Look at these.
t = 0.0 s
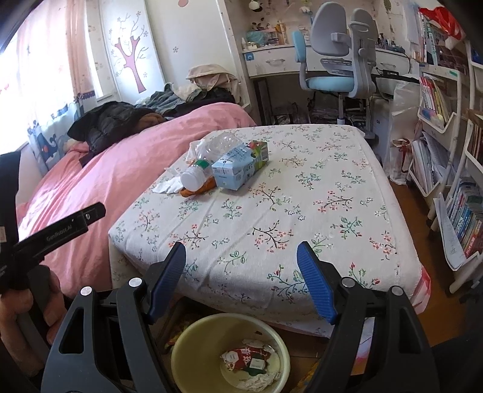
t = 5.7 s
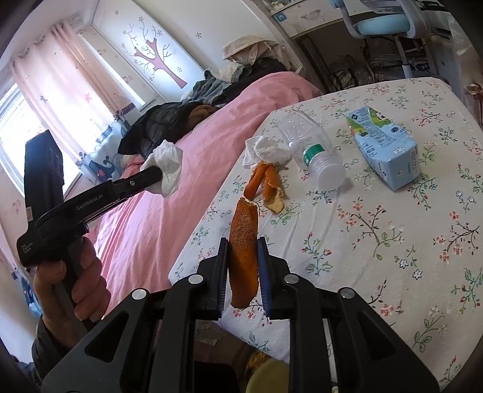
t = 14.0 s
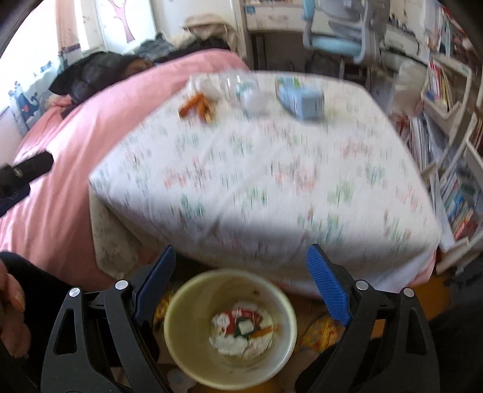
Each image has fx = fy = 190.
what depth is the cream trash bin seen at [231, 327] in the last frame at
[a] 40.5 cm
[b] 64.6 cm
a
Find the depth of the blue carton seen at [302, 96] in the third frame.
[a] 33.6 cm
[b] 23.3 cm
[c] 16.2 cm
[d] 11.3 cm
b
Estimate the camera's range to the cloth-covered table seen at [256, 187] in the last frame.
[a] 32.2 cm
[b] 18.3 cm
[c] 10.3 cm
b
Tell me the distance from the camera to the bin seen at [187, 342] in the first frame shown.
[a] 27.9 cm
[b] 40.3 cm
a
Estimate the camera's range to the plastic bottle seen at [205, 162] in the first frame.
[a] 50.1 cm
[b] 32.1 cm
b
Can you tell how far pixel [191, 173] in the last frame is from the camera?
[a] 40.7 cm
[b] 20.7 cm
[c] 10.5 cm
b
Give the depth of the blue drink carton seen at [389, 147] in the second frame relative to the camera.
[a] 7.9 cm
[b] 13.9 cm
b
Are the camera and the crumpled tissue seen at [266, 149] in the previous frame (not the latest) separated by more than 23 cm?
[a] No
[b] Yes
b
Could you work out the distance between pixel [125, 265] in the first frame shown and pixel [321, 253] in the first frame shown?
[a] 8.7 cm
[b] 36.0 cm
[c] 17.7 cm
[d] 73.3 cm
b
